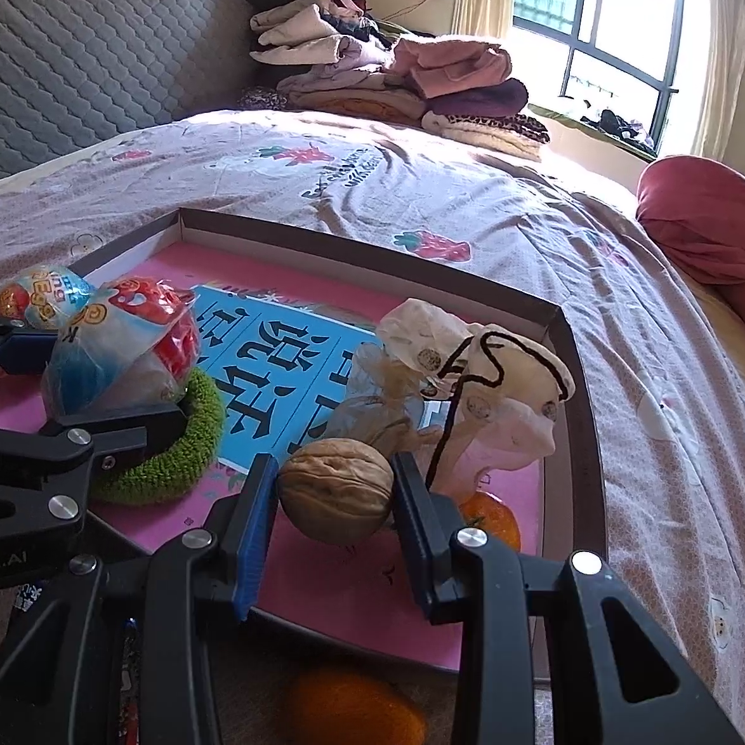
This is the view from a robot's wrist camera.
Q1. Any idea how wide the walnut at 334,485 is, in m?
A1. 0.032m.

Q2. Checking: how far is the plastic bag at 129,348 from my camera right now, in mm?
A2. 110mm.

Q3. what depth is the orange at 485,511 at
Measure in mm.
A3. 109mm.

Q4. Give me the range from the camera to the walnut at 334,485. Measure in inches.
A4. 3.9in.

